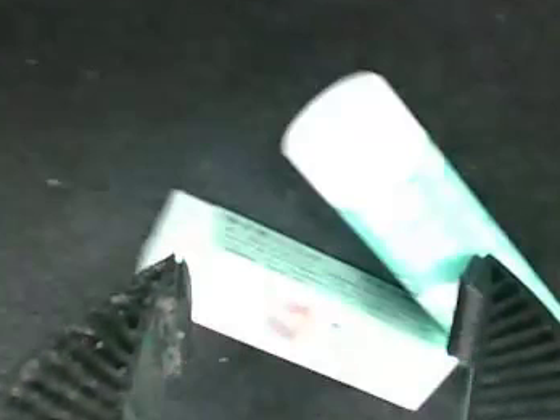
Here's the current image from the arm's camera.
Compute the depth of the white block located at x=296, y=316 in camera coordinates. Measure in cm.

13.4 cm

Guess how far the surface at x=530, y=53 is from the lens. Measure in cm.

12.7 cm

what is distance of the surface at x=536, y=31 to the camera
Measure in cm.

12.5 cm

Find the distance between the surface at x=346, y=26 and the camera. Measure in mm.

124 mm

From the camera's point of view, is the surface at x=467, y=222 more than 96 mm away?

Yes

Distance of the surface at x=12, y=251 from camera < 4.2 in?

No

